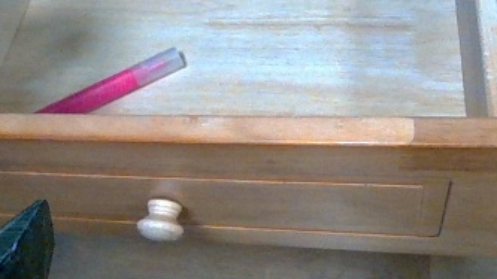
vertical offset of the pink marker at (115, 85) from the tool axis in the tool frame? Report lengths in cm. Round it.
14cm down
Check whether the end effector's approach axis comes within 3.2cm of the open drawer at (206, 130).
No
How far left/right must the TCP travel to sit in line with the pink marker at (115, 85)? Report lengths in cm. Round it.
9cm left
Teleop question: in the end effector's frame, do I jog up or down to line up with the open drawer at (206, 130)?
Down
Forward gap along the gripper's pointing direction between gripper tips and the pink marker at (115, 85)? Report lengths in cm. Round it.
28cm
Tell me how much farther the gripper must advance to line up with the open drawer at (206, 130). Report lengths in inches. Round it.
5in
